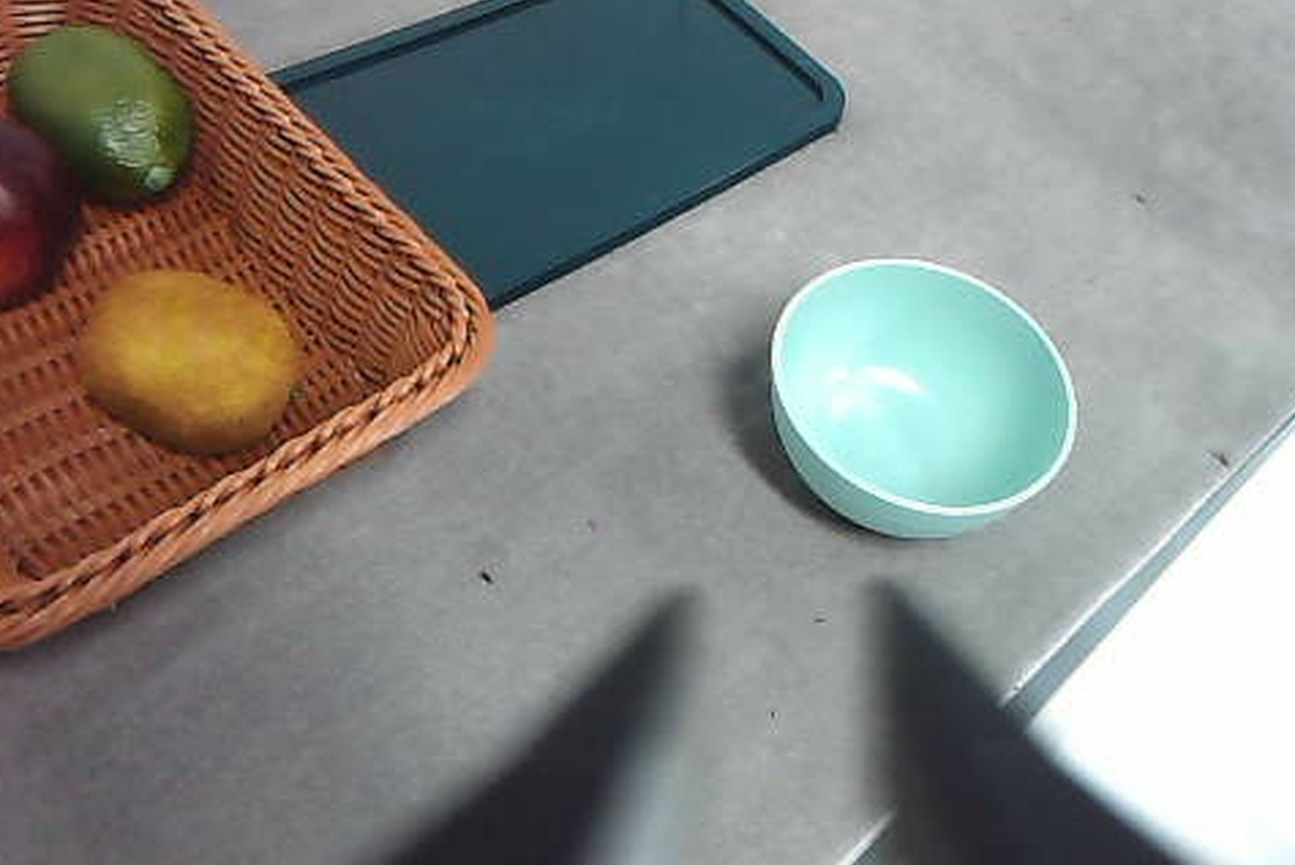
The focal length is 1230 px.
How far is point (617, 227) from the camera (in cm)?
55.7
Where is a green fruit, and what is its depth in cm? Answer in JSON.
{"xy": [104, 107], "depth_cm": 46.2}
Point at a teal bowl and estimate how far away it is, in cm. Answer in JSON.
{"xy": [922, 397], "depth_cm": 53.5}
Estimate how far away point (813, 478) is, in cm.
47.4
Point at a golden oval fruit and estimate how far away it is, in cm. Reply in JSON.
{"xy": [189, 361], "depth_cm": 40.9}
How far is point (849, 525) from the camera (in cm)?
48.9
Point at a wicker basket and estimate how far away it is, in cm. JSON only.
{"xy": [303, 252], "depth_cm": 47.6}
